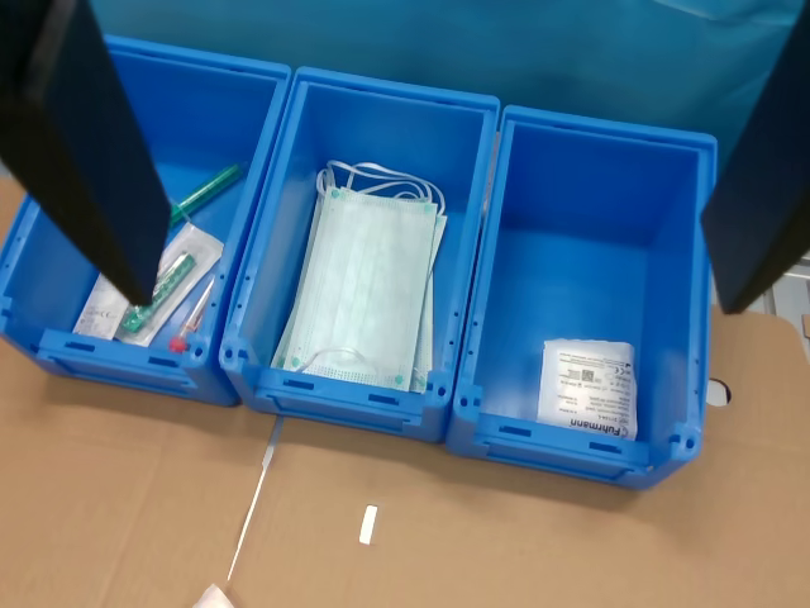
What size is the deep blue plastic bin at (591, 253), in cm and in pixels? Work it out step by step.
True span ~ 24.7 cm
Edges: (568, 473), (626, 124)
Span in the image = sqrt((626 - 568)**2 + (473 - 124)**2) = 354 px
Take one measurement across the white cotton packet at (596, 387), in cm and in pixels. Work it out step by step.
True span ~ 6.9 cm
Edges: (540, 382), (636, 391)
Span in the image = sqrt((636 - 540)**2 + (391 - 382)**2) = 96 px
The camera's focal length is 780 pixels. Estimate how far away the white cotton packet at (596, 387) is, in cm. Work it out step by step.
Depth = focal length * true span / span in the image = 780 * 6.9 / 96 = 56.1 cm
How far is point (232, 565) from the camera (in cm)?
52.5
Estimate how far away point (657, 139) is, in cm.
54.9
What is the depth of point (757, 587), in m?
0.530
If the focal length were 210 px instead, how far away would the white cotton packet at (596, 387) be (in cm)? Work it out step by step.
Depth = focal length * true span / span in the image = 210 * 6.9 / 96 = 15.1 cm
